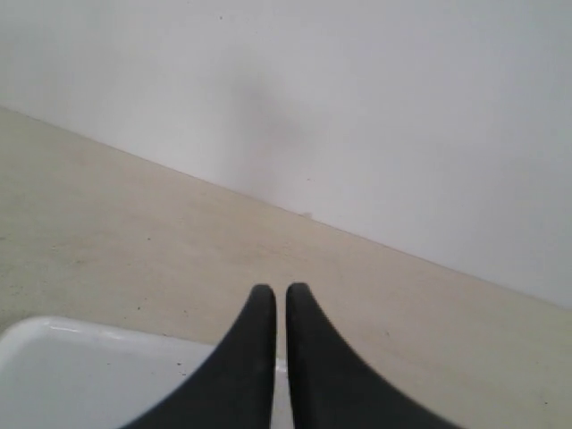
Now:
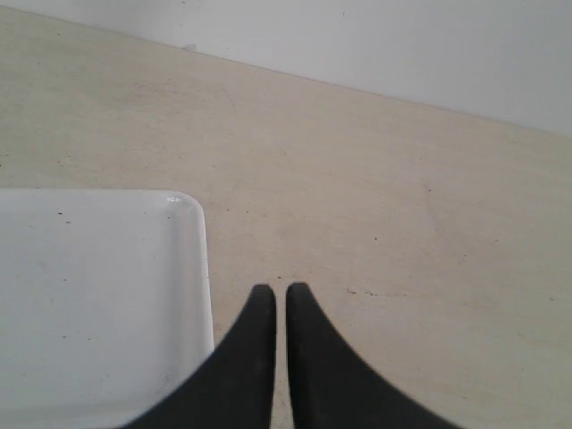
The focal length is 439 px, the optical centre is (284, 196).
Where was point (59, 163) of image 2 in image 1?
[185, 312]
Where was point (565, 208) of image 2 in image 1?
out of view
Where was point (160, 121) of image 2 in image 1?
[273, 283]
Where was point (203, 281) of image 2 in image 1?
out of view
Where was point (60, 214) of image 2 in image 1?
[178, 364]
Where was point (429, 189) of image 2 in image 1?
[546, 402]
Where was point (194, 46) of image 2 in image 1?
[310, 213]
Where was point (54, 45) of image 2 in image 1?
[197, 203]
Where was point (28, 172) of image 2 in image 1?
[159, 317]
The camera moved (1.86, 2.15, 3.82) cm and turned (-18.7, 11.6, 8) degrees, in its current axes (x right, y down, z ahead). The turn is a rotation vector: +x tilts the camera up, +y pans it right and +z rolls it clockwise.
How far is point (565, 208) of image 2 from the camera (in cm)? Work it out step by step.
In image 1: out of view, so can't triangulate
Estimated depth ≈ 50.4 cm
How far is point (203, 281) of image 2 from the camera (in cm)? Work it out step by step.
In image 1: out of view, so can't triangulate
Estimated depth ≈ 31.7 cm
